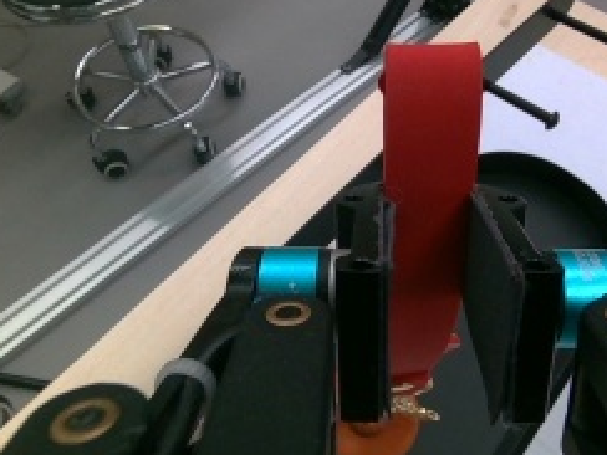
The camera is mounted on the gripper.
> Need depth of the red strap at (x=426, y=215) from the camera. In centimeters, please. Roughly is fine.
10 cm.
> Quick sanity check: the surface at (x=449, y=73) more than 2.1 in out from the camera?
Yes.
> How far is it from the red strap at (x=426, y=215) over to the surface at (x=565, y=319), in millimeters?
33 mm.
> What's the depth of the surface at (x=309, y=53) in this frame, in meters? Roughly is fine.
1.42 m.
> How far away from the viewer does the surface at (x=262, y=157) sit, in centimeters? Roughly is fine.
125 cm.
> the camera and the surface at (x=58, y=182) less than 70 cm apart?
No.
